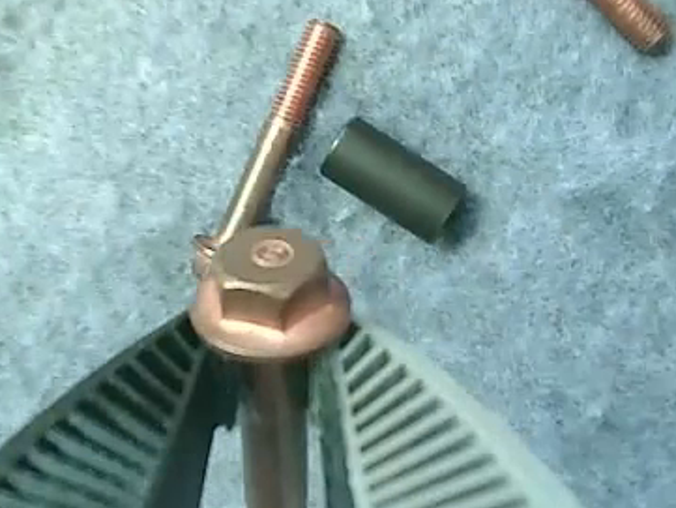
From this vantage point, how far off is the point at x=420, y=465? 91 millimeters
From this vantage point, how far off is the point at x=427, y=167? 214 millimeters
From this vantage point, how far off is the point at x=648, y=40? 204 millimeters
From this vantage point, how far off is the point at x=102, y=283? 245 millimeters
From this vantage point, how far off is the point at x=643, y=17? 203 millimeters
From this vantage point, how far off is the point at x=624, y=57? 211 millimeters
